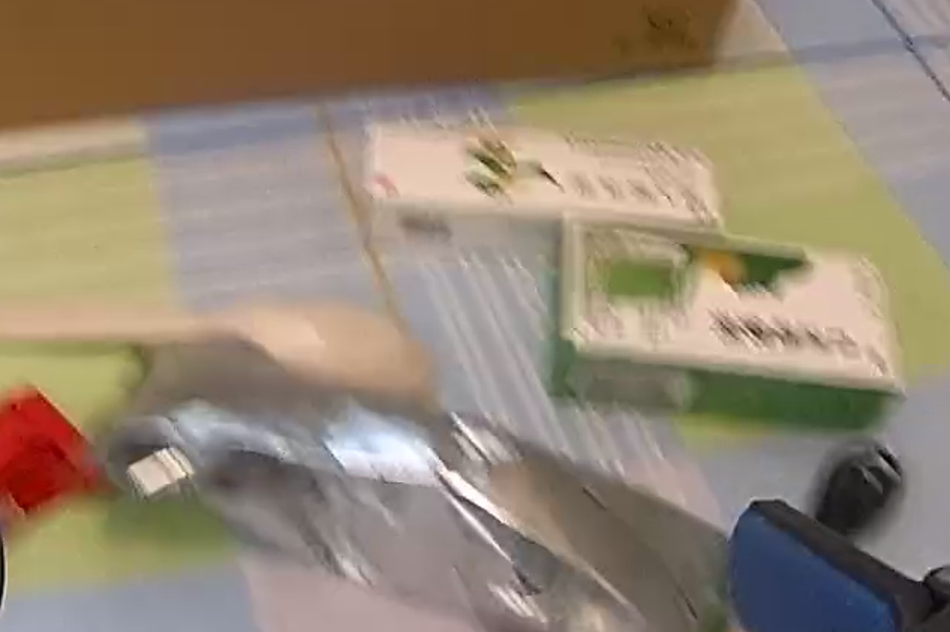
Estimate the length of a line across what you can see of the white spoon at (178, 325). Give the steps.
True size ≈ 14.2 cm
Edges: (11, 303), (430, 359)
Size in pixels = √((430 − 11)² + (359 − 303)²) = 423 px
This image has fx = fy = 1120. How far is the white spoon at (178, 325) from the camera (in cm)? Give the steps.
Depth = focal length × true size ÷ size in pixels = 1120 × 14.2 ÷ 423 = 37.6 cm
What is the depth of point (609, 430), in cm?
35.2
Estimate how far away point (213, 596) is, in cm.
30.4
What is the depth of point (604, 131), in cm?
44.7
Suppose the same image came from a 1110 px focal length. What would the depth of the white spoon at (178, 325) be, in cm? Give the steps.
Depth = focal length × true size ÷ size in pixels = 1110 × 14.2 ÷ 423 = 37.3 cm
